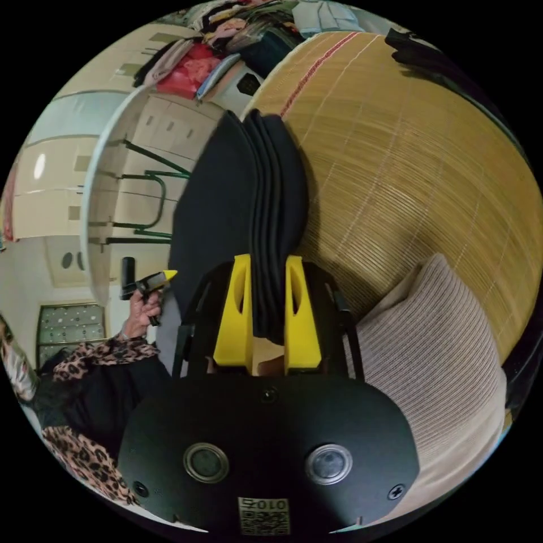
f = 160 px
[request] How far from the camera would you say the spot at pixel (x=296, y=350) is?
(1) 2.6 inches
(2) 0.8 inches
(3) 1.4 inches
[reply] 1
[request] Less than 1 inch from the camera: is that where the spot at pixel (x=260, y=391) is?
(1) No
(2) Yes
[reply] 1
[request] Could you work out the distance between the spot at pixel (x=229, y=412) and the spot at pixel (x=296, y=350)?
(1) 0.5 inches
(2) 1.5 inches
(3) 0.9 inches
[reply] 2
[request] Please give distance of the spot at pixel (x=260, y=391) from the spot at pixel (x=176, y=391).
(1) 0.8 inches
(2) 0.5 inches
(3) 1.2 inches
(4) 2.1 inches
[reply] 3
[request] Along the viewing direction, how far away is the spot at pixel (x=330, y=399)?
(1) 0.8 inches
(2) 3.6 inches
(3) 1.7 inches
[reply] 3
[request] From the camera, how far is the spot at pixel (x=193, y=391)?
(1) 1.2 inches
(2) 1.7 inches
[reply] 2
[request] Work out how far the spot at pixel (x=330, y=399) is from the spot at pixel (x=193, y=391).
(1) 1.9 inches
(2) 0.9 inches
[reply] 1
